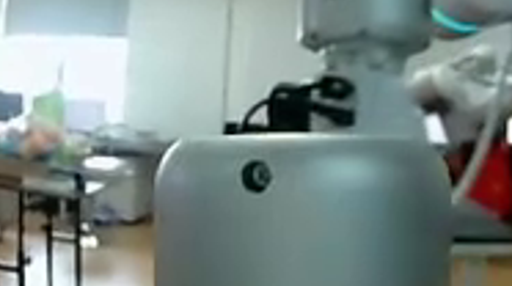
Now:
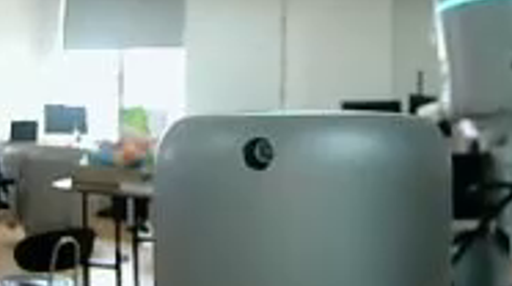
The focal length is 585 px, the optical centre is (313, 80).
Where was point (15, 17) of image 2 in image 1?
out of view
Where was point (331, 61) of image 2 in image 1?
[276, 59]
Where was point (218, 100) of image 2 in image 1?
[160, 95]
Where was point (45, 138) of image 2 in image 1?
out of view
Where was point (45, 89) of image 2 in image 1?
out of view
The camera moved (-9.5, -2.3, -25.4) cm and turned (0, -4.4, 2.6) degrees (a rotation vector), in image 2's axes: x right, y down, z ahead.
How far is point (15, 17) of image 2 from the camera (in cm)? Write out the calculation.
Match in image 1: out of view, so can't triangulate
Depth ≈ 561.1 cm
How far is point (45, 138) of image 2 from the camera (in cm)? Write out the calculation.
Match in image 1: out of view, so can't triangulate
Depth ≈ 538.2 cm
